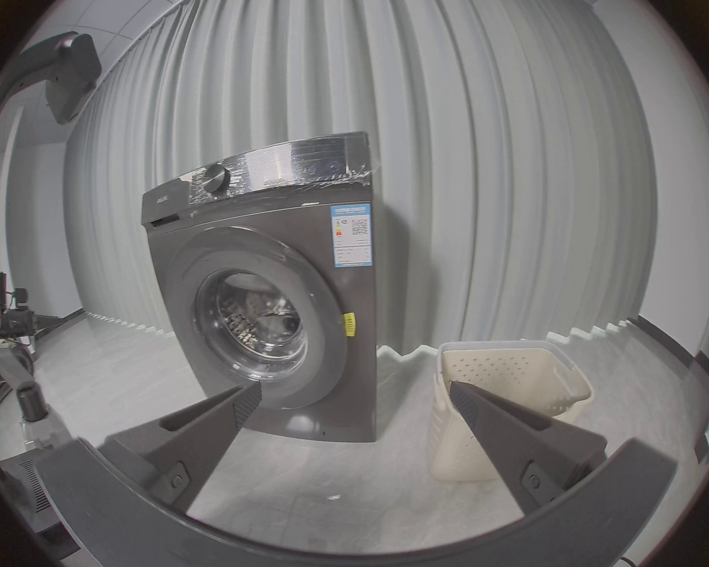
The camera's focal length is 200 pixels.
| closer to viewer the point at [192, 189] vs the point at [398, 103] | The point at [192, 189]. |
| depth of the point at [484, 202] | 73.1 cm. |
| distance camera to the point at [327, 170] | 30.7 cm. |
